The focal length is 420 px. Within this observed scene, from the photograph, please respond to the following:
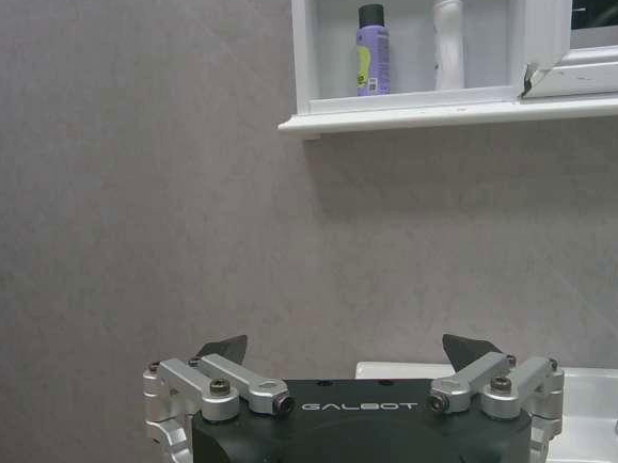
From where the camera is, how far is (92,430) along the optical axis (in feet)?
2.810

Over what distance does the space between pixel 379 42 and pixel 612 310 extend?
1.692ft

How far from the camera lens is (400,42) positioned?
0.613 metres

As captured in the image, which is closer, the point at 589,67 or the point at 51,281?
the point at 589,67

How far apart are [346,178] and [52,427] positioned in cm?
80.0

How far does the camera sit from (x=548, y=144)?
0.591 metres

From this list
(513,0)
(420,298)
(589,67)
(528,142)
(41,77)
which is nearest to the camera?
(589,67)

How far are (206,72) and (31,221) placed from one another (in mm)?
443

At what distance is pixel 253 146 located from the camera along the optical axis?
0.689 meters

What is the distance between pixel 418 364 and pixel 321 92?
0.456 m

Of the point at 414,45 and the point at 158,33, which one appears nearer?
the point at 414,45

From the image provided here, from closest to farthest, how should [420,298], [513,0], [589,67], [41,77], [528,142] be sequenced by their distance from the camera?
[589,67] → [513,0] → [528,142] → [420,298] → [41,77]

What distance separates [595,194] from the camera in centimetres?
58.7

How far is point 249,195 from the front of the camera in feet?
2.305

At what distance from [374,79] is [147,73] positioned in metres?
0.387

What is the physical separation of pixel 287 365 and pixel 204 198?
32.2cm

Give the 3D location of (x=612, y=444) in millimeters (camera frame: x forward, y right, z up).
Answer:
(550, 417, -293)

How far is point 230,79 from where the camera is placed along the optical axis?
683mm

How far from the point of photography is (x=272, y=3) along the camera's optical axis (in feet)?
2.136

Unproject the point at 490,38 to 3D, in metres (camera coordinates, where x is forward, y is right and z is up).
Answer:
(0.586, 0.254, 0.269)

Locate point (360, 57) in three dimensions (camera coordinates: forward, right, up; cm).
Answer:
(57.2, 6.9, 23.5)

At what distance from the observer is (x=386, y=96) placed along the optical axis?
1.727 ft

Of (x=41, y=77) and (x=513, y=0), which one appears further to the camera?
(x=41, y=77)
